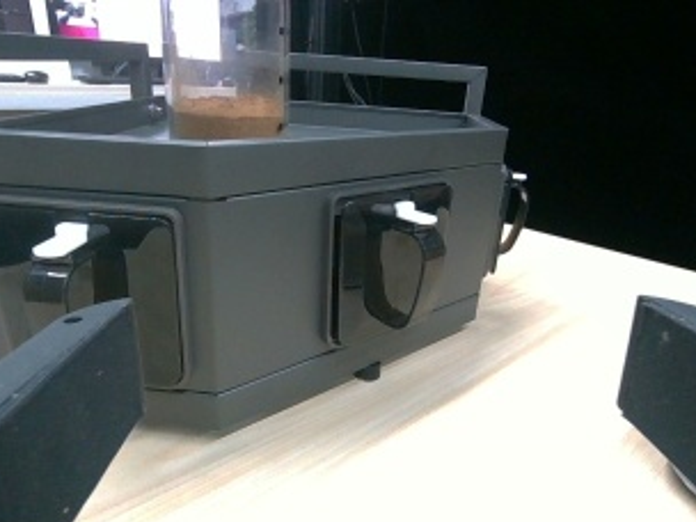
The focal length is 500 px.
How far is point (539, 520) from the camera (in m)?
0.197
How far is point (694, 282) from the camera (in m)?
0.474
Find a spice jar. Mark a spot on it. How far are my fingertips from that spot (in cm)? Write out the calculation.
Where the fingertips would meet: pixel (381, 308), depth ≈ 11.4 cm
Spice jar: pixel (225, 35), depth ≈ 20.8 cm
Ahead = object depth - fingertip depth = 20.8 - 11.4 = 9.4 cm
Right of the fingertips ≈ -5.7 cm
Down from the fingertips ≈ -10.8 cm
Total distance = sqrt(ahead^2 + right^2 + down^2) = sqrt(9.4^2 + (-5.7)^2 + (-10.8)^2) = 15.4 cm
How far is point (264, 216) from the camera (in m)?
0.203
